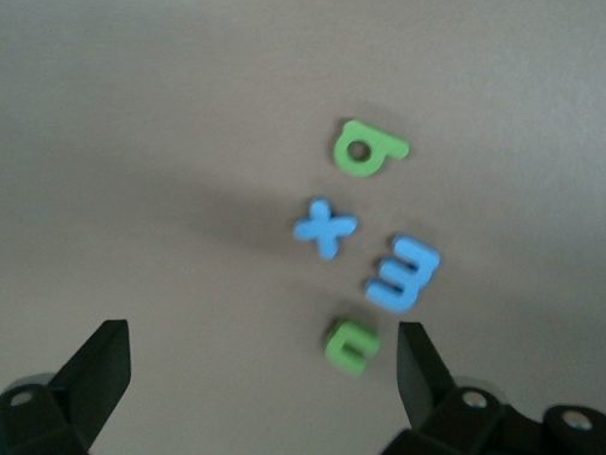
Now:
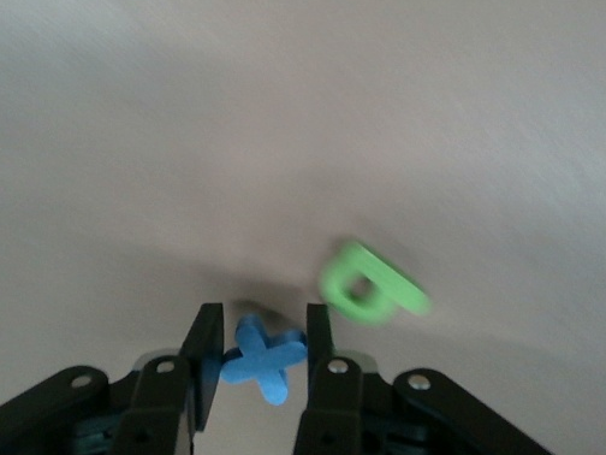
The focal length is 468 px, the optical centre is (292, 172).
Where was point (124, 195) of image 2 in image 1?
[176, 58]
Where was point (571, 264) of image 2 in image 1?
[512, 121]
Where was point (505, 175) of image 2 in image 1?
[466, 50]
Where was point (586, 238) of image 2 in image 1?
[524, 102]
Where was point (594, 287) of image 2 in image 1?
[528, 139]
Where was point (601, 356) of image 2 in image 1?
[529, 193]
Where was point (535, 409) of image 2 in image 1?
[478, 231]
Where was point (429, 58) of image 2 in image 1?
out of view
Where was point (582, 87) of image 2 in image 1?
out of view
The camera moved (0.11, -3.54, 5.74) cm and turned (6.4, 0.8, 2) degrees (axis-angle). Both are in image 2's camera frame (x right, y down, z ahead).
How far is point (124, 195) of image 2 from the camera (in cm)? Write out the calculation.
Match in image 1: (176, 58)
Lens distortion: small
Corrected for the turn = (176, 58) rotated by (-6.4, -0.8, -2) degrees = (168, 116)
Shift in y = 116 - 195 = -79 px
Pixels from centre = 116 - 172 = -56 px
Depth = (focal length * move down - pixels from centre * move ahead) / shift = (468 * (-3.54) - (-56) * 5.74) / (-79) = (-1656.72 - (-321.44)) / (-79) = -1335.28 / (-79) = 16.9 cm
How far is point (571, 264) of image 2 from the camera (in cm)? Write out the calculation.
Match in image 1: (512, 121)
Lens distortion: small
Corrected for the turn = (512, 121) rotated by (-6.4, -0.8, -2) degrees = (502, 166)
Shift in y = 166 - 264 = -98 px
Pixels from centre = 166 - 172 = -6 px
Depth = (focal length * move down - pixels from centre * move ahead) / shift = (468 * (-3.54) - (-6) * 5.74) / (-98) = (-1656.72 - (-34.44)) / (-98) = -1622.28 / (-98) = 16.6 cm
